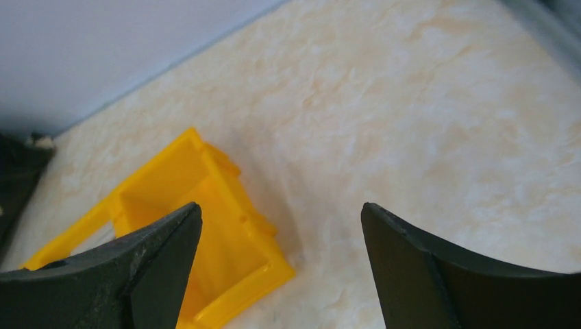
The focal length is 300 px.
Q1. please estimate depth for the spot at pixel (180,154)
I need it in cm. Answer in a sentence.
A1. From the viewpoint of this photo, the spot at pixel (180,154) is 31.9 centimetres away.

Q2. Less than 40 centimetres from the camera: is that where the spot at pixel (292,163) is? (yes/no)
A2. yes

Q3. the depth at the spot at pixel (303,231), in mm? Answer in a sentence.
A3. The distance from the camera to the spot at pixel (303,231) is 317 millimetres.

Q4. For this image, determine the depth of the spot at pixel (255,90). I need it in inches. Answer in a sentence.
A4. Seen from the camera, the spot at pixel (255,90) lies at a depth of 15.8 inches.

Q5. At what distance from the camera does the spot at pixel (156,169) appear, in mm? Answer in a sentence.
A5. The spot at pixel (156,169) lies at roughly 317 millimetres from the camera.

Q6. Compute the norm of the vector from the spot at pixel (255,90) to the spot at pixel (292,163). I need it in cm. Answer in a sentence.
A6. The 3D distance between the spot at pixel (255,90) and the spot at pixel (292,163) comes to 12.4 centimetres.

